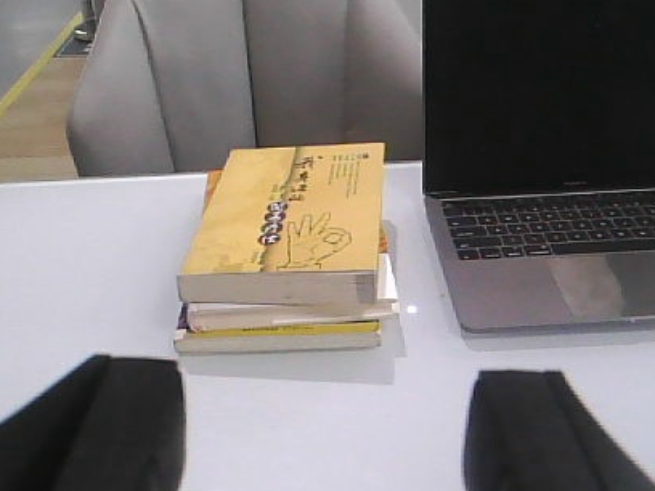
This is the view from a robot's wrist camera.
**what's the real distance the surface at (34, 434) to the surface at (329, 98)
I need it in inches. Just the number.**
39.8

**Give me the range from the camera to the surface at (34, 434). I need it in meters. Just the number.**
0.088

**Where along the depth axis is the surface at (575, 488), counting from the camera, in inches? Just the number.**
3.4

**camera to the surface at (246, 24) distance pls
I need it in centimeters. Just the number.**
106.2

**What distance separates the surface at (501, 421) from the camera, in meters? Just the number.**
0.099

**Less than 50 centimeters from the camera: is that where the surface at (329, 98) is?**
No.

